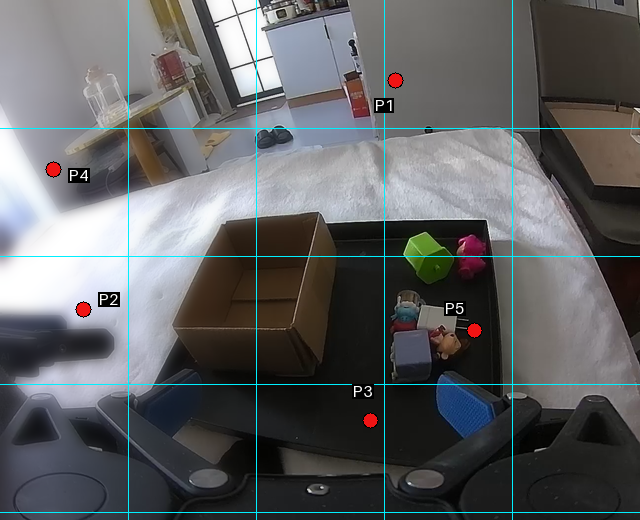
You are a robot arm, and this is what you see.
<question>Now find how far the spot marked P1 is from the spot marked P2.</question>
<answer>148.8 centimeters</answer>
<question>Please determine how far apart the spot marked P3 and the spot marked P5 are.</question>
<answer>15.3 centimeters</answer>
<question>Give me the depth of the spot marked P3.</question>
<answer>33.0 centimeters</answer>
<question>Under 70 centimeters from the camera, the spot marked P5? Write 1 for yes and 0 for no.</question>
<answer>1</answer>
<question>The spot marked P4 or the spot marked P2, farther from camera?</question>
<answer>the spot marked P4</answer>
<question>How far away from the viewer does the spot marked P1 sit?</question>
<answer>147.8 centimeters</answer>
